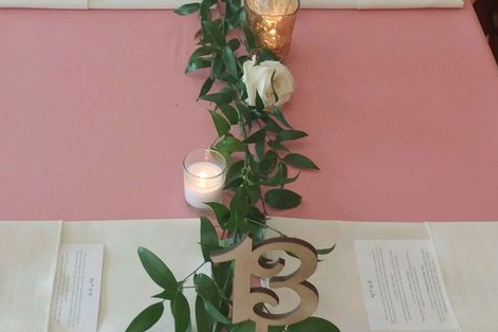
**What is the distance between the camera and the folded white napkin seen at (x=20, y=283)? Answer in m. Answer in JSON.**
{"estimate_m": 1.308}

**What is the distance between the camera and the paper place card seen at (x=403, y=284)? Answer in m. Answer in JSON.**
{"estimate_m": 1.303}

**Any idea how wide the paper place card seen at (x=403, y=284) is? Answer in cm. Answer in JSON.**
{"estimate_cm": 9.6}

